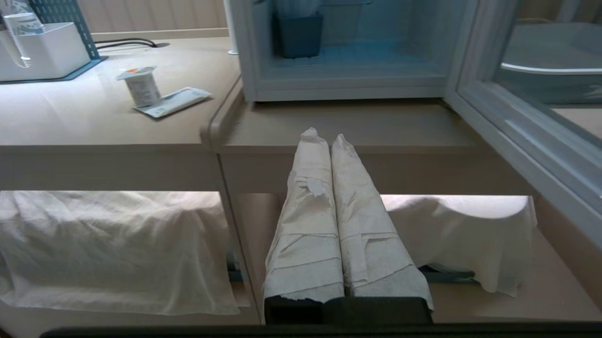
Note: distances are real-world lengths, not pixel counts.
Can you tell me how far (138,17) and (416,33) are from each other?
2.943ft

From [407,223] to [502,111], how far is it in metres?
0.365

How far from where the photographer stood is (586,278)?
74.8cm

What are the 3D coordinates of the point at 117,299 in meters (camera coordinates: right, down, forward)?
(-0.475, 0.334, 0.789)

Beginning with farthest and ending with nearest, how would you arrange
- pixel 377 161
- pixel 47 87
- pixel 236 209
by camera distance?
pixel 47 87 → pixel 236 209 → pixel 377 161

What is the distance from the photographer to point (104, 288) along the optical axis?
2.640 ft

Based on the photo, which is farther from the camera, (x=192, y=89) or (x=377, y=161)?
(x=192, y=89)

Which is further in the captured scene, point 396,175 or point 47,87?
point 47,87

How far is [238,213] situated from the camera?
569 millimetres

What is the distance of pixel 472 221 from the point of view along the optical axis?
65.0 centimetres

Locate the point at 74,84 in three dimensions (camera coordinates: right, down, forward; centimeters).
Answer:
(-52.4, -19.9, 70.3)

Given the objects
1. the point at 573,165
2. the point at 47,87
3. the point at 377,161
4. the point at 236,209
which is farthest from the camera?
the point at 47,87

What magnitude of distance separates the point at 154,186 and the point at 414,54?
0.530 m

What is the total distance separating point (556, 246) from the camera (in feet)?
2.757

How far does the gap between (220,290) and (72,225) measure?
1.386ft

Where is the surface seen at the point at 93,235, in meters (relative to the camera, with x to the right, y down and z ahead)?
(-0.533, 0.167, 0.783)

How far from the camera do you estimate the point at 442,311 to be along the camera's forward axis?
728mm

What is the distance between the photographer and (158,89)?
64.4cm

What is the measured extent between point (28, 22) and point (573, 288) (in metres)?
1.433

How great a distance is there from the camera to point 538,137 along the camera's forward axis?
32.3 cm

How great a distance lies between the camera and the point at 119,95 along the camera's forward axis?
631 mm

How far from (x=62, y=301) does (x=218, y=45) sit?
32.34 inches

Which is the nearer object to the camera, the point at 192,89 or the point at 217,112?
the point at 217,112
